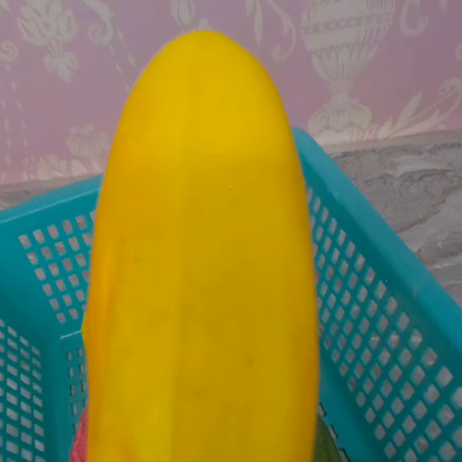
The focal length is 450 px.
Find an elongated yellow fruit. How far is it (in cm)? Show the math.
Location: (199, 332)
Edges: (87, 364), (317, 364)
Apparent size = 317 - 87 = 230 px
True size ~ 4.4 cm
Distance = focal length * true size / apparent size = 450 * 4.4 / 230 = 8.6 cm
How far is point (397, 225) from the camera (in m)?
0.392
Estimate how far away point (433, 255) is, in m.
0.364
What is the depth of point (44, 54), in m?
0.467
